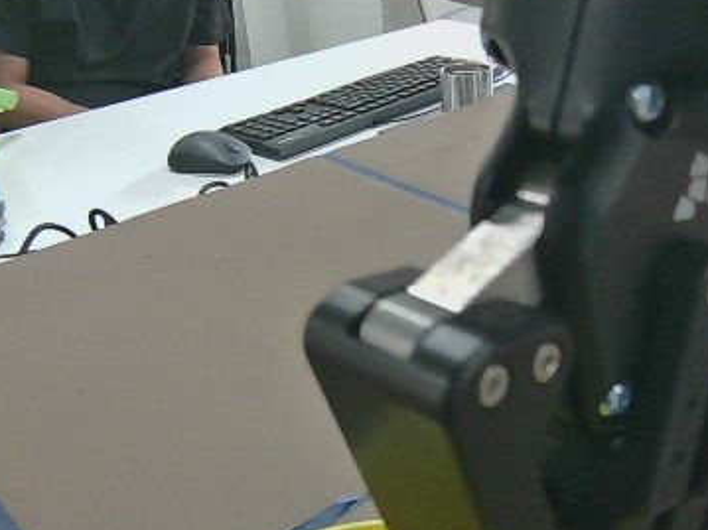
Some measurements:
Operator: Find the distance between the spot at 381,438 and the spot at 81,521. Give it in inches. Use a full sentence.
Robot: A straight line from the spot at 381,438 to the spot at 81,521 would be 13.8 inches long.
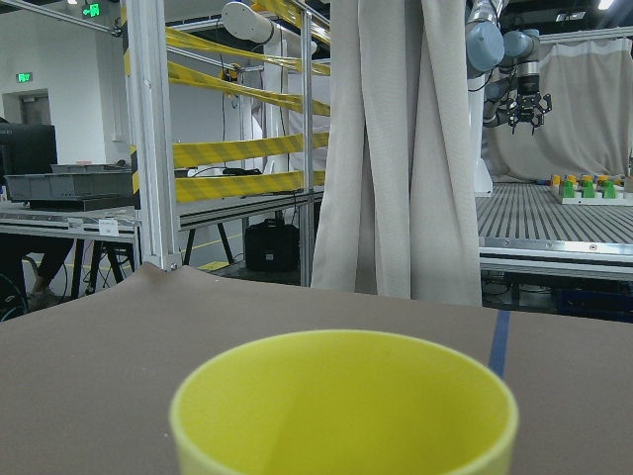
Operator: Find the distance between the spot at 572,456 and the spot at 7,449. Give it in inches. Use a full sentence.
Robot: A straight line from the spot at 572,456 to the spot at 7,449 would be 12.4 inches long.
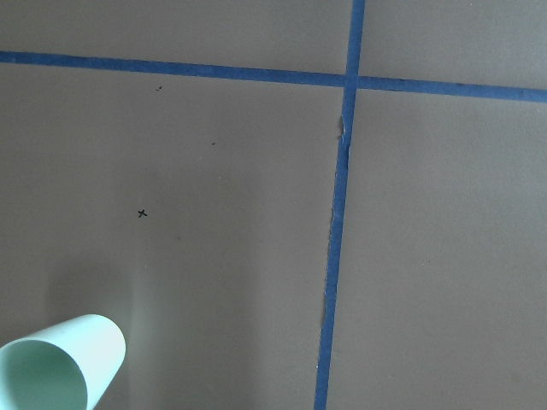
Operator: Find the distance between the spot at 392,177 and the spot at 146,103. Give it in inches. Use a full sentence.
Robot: A straight line from the spot at 392,177 to the spot at 146,103 would be 8.4 inches long.
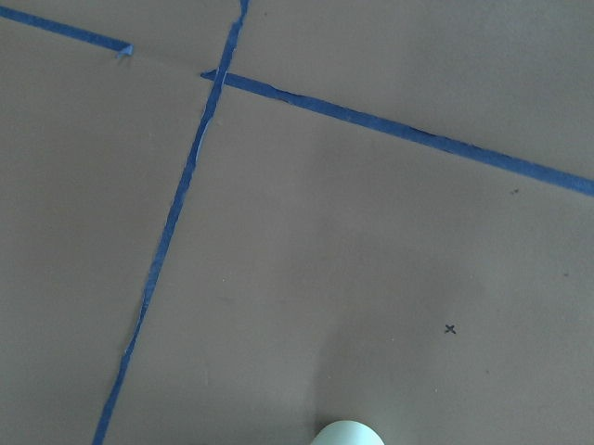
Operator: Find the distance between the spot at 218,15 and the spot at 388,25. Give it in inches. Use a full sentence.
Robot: A straight line from the spot at 218,15 to the spot at 388,25 would be 5.5 inches long.
